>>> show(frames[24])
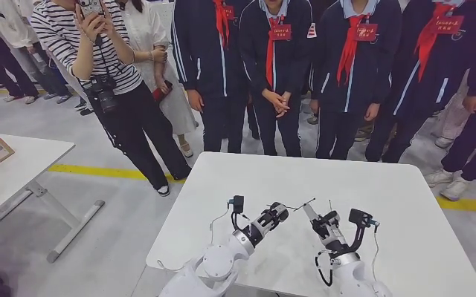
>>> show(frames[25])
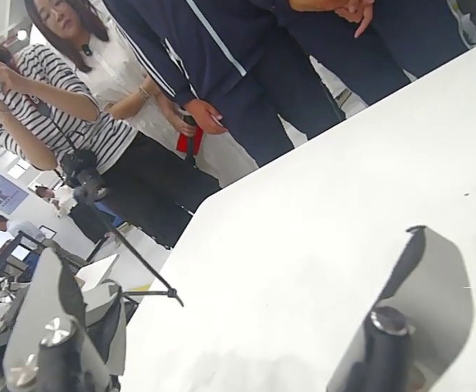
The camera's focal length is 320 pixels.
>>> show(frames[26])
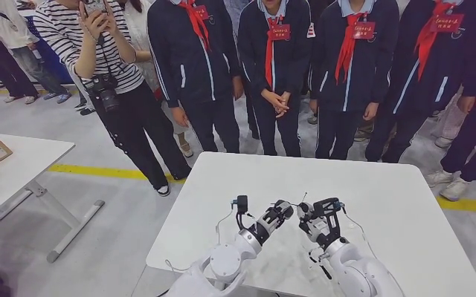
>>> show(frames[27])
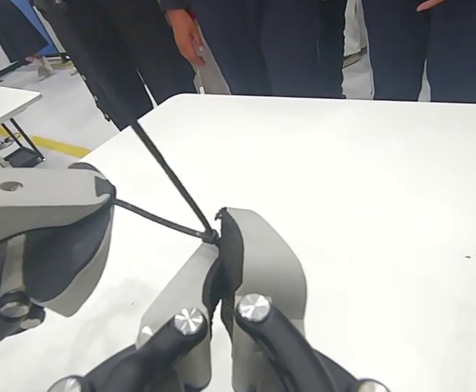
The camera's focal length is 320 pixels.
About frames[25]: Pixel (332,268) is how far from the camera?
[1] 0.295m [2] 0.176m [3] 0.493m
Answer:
1
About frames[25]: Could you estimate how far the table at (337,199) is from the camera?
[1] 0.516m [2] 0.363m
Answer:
2
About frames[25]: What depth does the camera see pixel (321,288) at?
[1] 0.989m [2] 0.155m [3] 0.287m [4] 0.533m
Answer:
3
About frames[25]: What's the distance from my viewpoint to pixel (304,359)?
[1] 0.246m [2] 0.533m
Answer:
1
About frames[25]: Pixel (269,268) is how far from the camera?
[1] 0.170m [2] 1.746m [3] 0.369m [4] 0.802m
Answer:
3
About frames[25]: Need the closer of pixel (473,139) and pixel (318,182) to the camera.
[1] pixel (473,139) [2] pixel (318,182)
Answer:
1
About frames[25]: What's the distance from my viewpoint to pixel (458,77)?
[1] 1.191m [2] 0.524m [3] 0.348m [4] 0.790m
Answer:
3
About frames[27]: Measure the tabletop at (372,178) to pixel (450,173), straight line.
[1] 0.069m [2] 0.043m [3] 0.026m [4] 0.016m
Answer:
1
